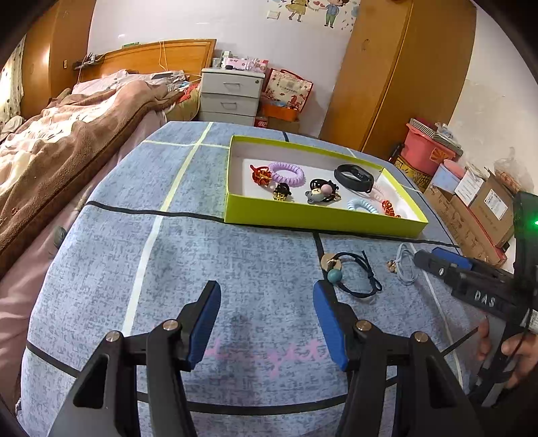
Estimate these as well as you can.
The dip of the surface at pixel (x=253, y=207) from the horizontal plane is 89°.
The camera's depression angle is 40°.
